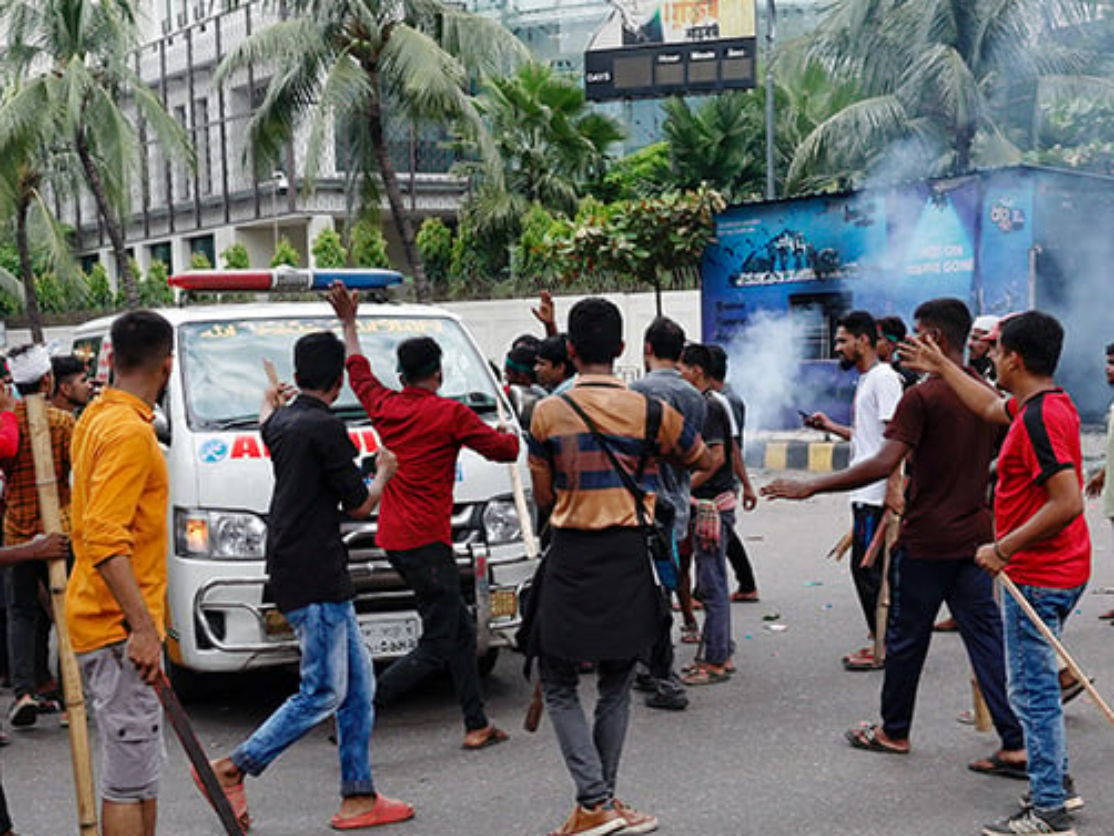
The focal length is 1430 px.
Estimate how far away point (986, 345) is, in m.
7.475
